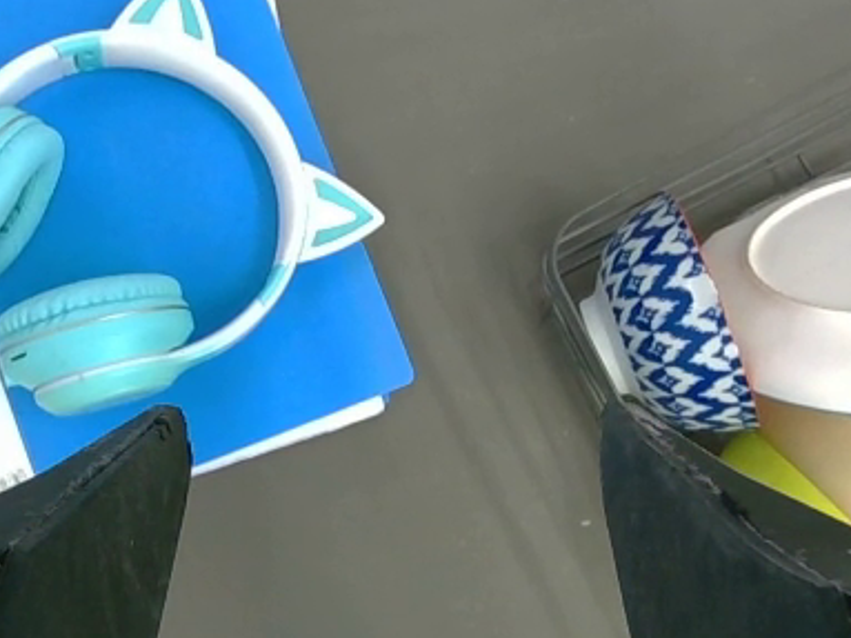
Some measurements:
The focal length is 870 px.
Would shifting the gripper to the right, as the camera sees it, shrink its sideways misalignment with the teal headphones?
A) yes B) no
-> B) no
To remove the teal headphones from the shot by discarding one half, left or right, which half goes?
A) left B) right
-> A) left
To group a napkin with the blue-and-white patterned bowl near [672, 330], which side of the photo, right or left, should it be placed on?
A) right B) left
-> A) right
